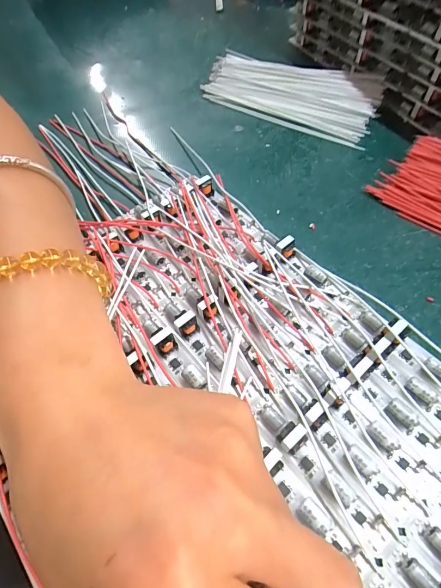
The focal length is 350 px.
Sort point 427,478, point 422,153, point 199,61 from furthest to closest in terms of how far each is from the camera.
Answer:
point 199,61 > point 422,153 > point 427,478

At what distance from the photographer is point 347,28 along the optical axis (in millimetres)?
280

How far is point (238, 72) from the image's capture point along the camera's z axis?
30.3 cm

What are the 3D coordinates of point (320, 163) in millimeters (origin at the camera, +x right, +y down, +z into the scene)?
(72, -95, 254)

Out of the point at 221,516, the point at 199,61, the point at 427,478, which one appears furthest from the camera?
the point at 199,61

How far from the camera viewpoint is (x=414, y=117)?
0.270 meters

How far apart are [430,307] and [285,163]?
0.455 ft

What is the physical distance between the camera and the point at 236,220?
0.745ft

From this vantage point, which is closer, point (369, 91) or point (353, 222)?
point (353, 222)

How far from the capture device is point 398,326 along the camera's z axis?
0.171 meters

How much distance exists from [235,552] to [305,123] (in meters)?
0.280

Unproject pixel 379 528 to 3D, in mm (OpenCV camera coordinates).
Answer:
(64, 94, 140)

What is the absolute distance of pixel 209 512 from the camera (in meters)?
0.086

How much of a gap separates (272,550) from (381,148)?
0.263 metres

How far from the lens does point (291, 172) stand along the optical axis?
25.0cm

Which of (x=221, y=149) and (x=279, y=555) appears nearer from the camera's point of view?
(x=279, y=555)

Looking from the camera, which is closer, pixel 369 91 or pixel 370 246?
pixel 370 246

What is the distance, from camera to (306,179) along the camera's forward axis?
24.8 centimetres

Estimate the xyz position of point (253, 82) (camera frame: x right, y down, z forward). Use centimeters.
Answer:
(2.8, -18.0, 29.9)

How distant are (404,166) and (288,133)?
8.8cm

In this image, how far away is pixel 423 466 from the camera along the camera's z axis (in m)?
0.151

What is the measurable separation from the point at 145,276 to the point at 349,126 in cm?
19.5

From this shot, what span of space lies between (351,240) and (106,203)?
0.554ft
